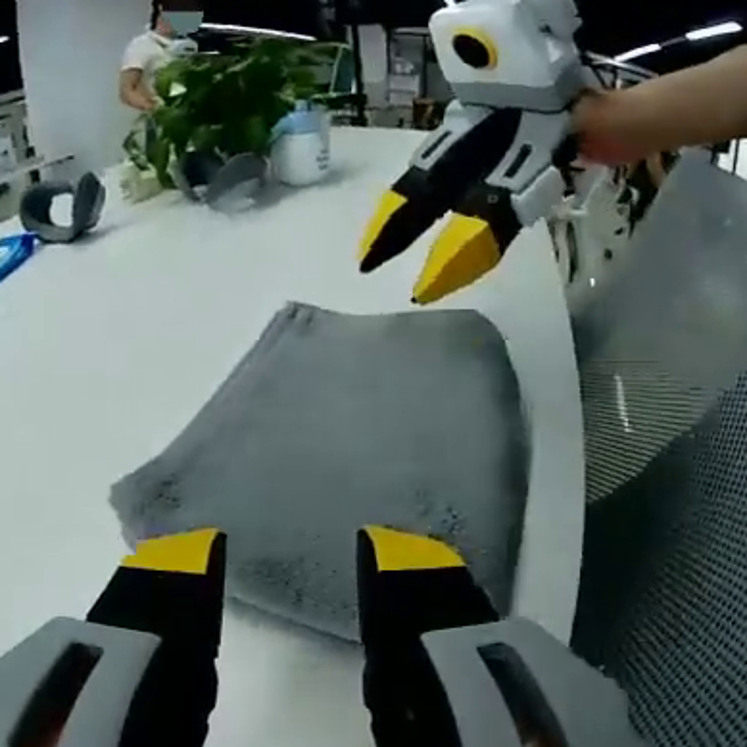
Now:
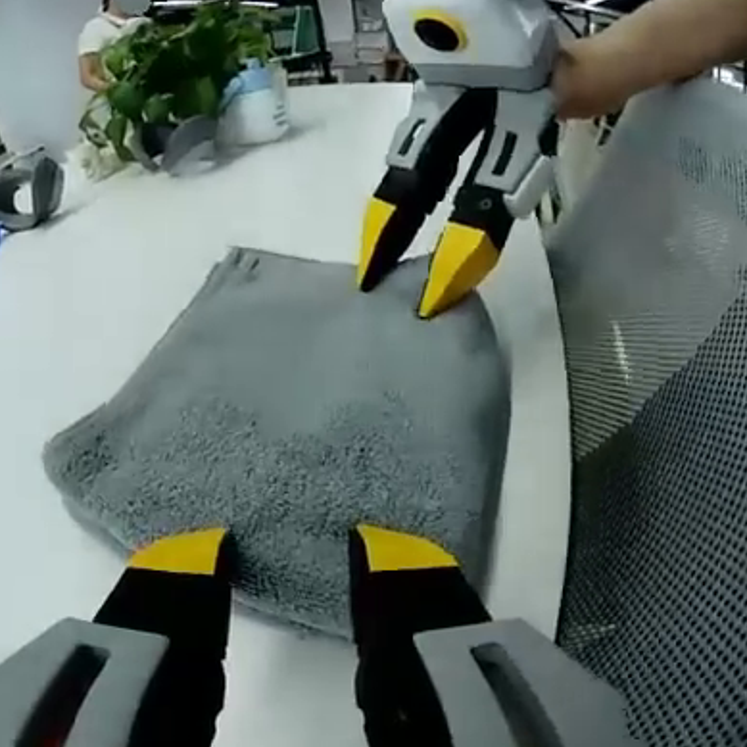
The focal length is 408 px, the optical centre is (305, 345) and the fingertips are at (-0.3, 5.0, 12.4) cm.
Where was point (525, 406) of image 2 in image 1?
[545, 452]
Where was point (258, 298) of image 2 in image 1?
[313, 349]
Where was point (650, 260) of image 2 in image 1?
[666, 326]
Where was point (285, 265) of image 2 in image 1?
[336, 321]
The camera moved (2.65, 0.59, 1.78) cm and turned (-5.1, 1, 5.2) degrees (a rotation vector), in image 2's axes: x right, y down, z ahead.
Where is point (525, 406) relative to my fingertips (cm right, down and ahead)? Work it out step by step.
Match in image 1: (545, 452)
Lens distortion: too large to triangulate
Depth by eye ≈ 18.3 cm
Right of the camera ≈ 11.1 cm
Down from the camera ≈ 3.1 cm
From the fingertips = (right, down, depth) − fingertips = (11.1, 3.1, 18.3) − (-0.3, 5.0, 12.4) = (11.4, -1.9, 5.9) cm
Between the fingers? no
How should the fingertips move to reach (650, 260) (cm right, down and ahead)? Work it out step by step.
Match in image 1: (666, 326)
Lens distortion: too large to triangulate
Depth by eye ≈ 16.9 cm
Right of the camera ≈ 20.1 cm
Down from the camera ≈ -5.0 cm
From the fingertips = (right, down, depth) − fingertips = (20.1, -5.0, 16.9) − (-0.3, 5.0, 12.4) = (20.4, -10.0, 4.5) cm
Between the fingers? no
